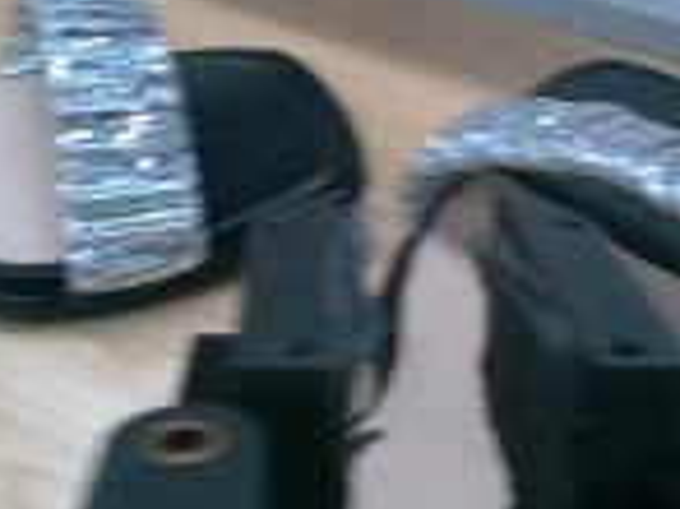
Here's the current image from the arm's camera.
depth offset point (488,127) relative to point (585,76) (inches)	-1.6
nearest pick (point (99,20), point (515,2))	point (99,20)
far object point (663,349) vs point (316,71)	point (316,71)
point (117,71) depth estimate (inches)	9.3
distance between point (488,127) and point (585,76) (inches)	2.1
